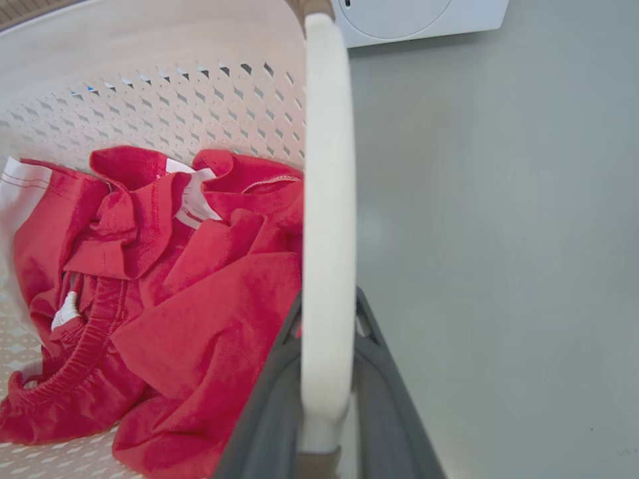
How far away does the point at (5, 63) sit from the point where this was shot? 15.7 cm
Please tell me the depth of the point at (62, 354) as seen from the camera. 19.0 cm
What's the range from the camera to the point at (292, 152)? 18.2 cm
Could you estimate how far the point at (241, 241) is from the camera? 16.9 cm
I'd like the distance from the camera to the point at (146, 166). 20.8 cm
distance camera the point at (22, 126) 18.8 cm
